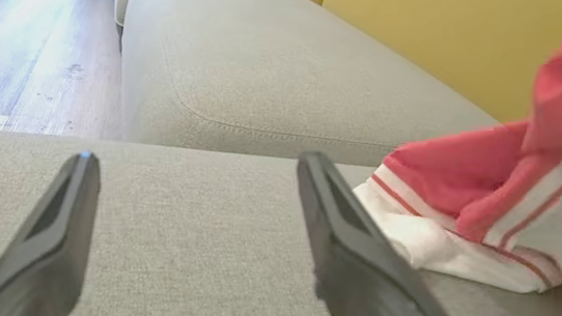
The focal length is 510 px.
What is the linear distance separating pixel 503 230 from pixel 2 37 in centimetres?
168.0

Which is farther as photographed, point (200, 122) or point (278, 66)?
point (278, 66)

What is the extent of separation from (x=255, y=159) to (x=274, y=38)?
471 millimetres

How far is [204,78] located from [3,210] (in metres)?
0.423

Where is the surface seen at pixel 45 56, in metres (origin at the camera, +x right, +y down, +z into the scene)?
(-0.752, -0.325, 1.514)

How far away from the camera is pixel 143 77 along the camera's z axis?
0.762 m

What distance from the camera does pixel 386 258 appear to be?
80 millimetres

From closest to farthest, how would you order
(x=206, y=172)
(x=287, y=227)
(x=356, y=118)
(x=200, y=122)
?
1. (x=287, y=227)
2. (x=206, y=172)
3. (x=200, y=122)
4. (x=356, y=118)

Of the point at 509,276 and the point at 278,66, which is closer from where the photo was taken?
the point at 509,276

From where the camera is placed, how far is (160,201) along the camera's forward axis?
32.3 cm

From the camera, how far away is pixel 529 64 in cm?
88.2

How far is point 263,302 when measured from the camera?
266 mm

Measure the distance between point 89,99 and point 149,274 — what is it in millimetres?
1167

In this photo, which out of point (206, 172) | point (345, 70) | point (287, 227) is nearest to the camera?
point (287, 227)

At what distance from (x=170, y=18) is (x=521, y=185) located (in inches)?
29.86

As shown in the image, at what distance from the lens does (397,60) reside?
1.028 metres

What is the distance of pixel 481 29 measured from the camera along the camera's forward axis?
39.25 inches

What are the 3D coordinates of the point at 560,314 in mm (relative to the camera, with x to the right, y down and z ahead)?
(164, 93, 334)

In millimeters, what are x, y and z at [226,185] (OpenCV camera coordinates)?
(-40, 20, 374)

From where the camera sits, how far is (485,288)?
336mm

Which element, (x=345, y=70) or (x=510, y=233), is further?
(x=345, y=70)

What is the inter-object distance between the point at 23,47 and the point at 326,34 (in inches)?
41.52

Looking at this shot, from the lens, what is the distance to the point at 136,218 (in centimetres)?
30.0
